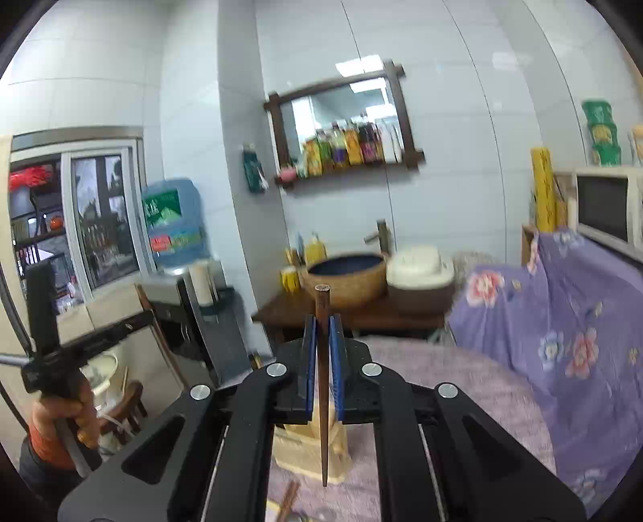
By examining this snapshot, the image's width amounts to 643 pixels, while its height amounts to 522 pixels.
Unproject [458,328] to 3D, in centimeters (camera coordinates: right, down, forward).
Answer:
(45.0, 22.8, 70.6)

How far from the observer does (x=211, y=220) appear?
1061mm

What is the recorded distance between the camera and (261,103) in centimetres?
117.1

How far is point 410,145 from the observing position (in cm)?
101.1

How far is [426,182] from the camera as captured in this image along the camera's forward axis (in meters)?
1.063

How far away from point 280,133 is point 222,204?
0.537 m

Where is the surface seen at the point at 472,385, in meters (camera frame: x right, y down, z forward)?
(0.330, 0.279, 0.417)

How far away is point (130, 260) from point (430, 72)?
178.1cm

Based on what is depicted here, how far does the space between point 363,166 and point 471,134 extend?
0.572m

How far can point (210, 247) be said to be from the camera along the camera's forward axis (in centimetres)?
110.5

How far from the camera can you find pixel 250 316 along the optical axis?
3.720ft

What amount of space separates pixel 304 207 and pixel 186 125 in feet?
2.585

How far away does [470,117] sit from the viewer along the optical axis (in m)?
0.882

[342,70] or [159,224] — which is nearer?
[159,224]

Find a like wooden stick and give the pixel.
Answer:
(322, 361)

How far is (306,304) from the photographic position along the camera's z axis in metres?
1.060

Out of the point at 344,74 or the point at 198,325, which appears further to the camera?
the point at 344,74

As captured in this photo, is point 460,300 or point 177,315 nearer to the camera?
point 460,300
